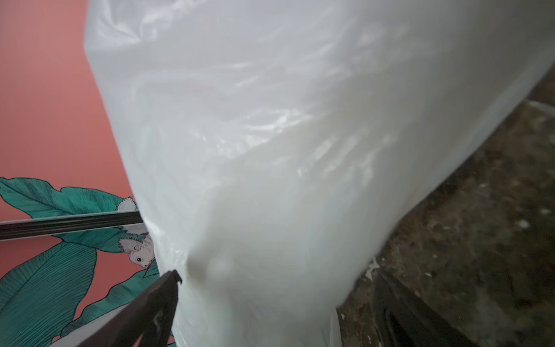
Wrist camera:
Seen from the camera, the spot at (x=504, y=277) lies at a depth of 4 in.
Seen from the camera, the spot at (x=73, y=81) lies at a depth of 17 in.
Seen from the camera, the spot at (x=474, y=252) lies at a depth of 4 in.
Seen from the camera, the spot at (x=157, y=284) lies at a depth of 3 in.
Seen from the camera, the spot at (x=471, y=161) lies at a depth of 4 in.
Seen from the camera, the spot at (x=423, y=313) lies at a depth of 3 in.
